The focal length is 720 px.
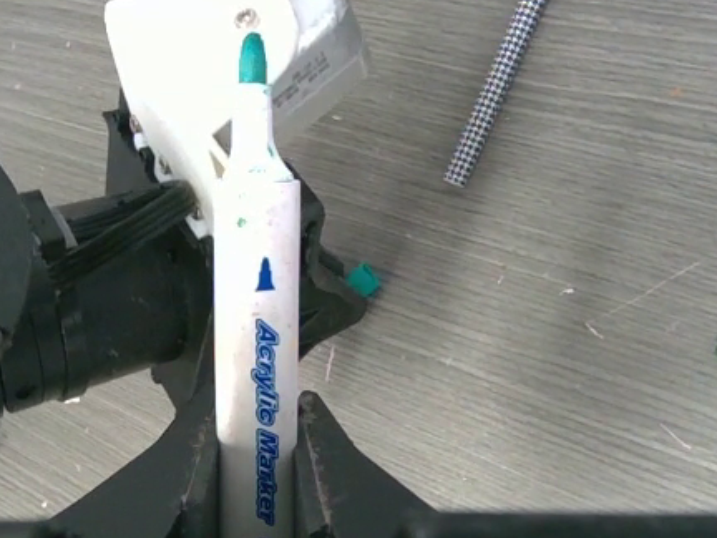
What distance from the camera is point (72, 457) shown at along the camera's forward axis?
1.211 feet

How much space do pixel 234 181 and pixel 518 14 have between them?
0.760 ft

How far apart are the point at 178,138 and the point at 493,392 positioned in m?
0.181

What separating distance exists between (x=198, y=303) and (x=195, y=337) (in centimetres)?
1.3

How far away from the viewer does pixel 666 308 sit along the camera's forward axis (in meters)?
0.279

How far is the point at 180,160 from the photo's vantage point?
0.181 metres

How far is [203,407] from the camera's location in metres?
0.124

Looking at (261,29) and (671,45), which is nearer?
(261,29)

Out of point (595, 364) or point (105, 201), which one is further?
point (595, 364)

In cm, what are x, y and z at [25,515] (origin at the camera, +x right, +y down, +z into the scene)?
(-18.8, 13.9, 37.7)

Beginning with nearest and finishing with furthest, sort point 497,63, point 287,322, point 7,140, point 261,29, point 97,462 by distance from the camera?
point 287,322, point 261,29, point 497,63, point 97,462, point 7,140

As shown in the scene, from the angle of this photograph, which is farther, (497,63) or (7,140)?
(7,140)

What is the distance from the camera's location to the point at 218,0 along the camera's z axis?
0.160 meters

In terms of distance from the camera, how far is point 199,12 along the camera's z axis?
0.523ft

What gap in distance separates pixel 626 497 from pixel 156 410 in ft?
0.710

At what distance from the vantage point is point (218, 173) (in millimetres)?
168

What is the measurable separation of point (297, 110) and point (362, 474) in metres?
0.100

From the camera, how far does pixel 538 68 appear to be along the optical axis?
30.3 centimetres

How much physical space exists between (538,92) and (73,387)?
21.2 centimetres

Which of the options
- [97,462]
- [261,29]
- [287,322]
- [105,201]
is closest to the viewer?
[287,322]

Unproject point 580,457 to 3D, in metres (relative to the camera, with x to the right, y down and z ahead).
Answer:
(0.084, 0.073, 0.284)

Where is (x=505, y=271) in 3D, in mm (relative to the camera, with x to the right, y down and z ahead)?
(58, 1, 300)

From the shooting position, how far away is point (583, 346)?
288mm
